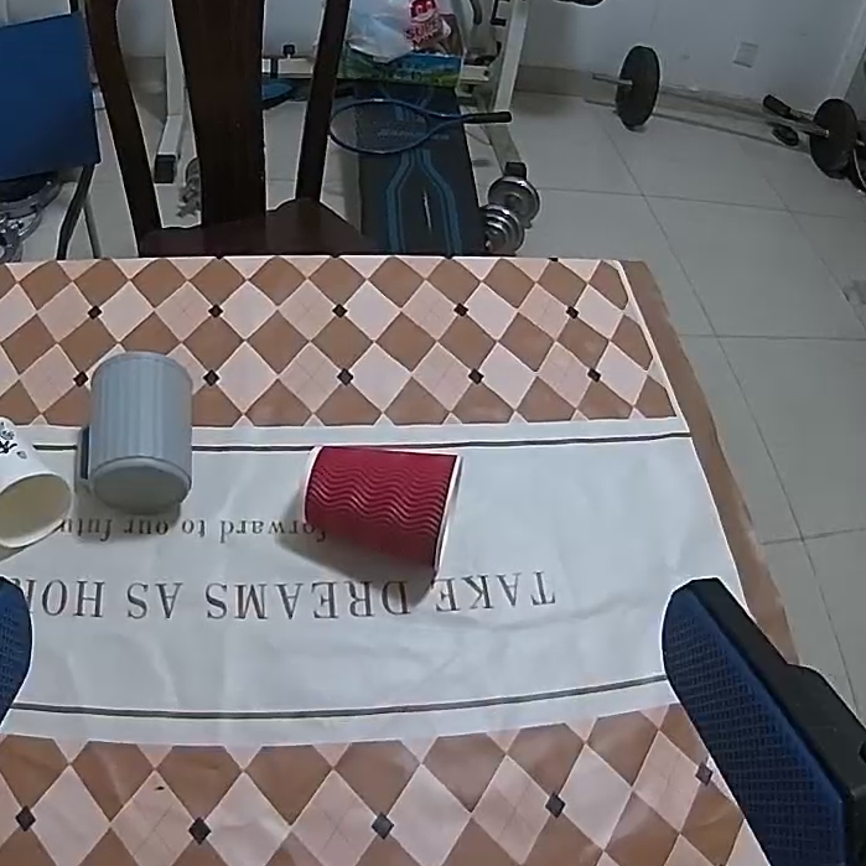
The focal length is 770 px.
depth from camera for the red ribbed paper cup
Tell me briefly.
About 44.9 centimetres.
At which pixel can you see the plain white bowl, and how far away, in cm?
I don't see a plain white bowl.
